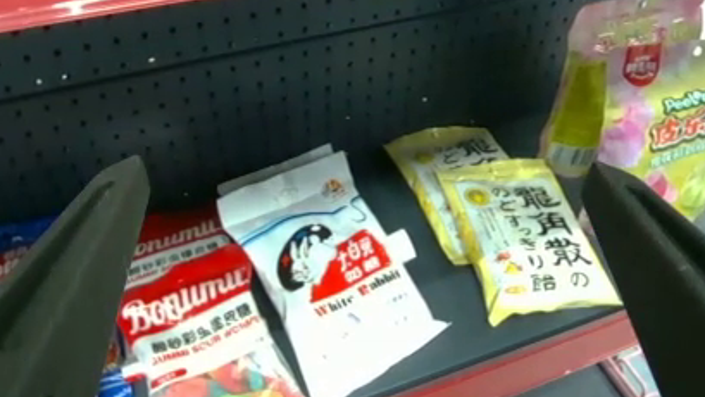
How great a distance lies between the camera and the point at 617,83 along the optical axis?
0.52 meters

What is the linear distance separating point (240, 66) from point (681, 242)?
1.633 ft

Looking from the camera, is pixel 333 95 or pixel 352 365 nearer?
pixel 352 365

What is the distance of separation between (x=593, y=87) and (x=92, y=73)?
48.5cm

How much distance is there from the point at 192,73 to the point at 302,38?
0.374 feet

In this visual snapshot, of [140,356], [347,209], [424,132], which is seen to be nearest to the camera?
[140,356]

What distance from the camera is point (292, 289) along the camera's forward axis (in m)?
0.50

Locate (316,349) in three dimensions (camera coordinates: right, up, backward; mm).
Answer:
(-32, -131, -482)

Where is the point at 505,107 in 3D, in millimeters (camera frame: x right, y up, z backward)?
(195, 115, -729)

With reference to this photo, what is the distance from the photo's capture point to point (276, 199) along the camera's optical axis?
553mm

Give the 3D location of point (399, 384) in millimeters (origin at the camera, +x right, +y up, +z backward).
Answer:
(40, -161, -485)

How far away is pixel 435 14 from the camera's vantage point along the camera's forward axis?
60.2 centimetres

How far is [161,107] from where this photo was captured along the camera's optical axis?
1.784 feet

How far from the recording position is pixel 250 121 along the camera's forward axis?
594 mm

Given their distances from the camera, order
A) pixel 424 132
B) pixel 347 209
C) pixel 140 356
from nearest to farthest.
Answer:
pixel 140 356 < pixel 347 209 < pixel 424 132

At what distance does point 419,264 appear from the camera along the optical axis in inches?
22.44

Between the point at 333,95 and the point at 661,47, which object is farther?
the point at 333,95

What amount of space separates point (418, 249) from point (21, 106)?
400 mm

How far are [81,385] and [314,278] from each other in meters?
0.42

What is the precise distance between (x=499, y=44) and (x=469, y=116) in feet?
0.32

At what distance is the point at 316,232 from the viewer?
53.6 centimetres

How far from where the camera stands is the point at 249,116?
58.9 centimetres
